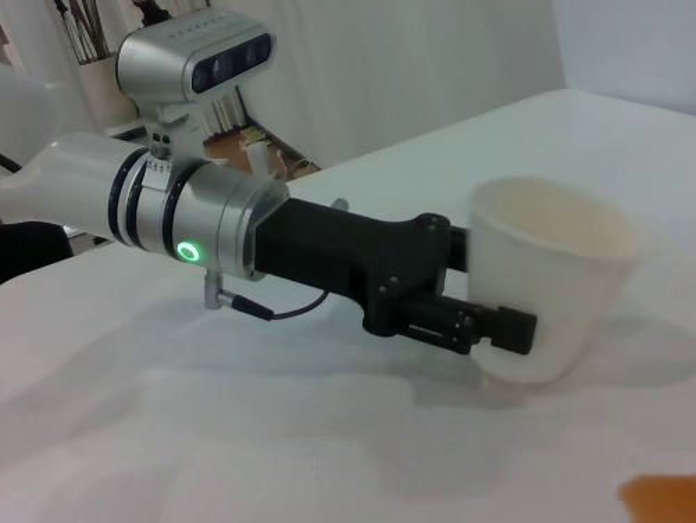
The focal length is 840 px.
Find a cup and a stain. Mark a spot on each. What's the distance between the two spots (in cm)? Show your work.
Cup: pixel (554, 252), depth ≈ 36.3 cm
Stain: pixel (653, 498), depth ≈ 33.4 cm
Difference in the image plane ≈ 9.9 cm
Depth difference = 36.3 − 33.4 = 2.9 cm
Straight-line distance = √(difference in the image plane² + depth difference²) = √(9.9² + 2.9²) = 10.3 cm
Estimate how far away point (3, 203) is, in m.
0.438
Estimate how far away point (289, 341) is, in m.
0.526
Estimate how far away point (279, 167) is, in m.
3.902
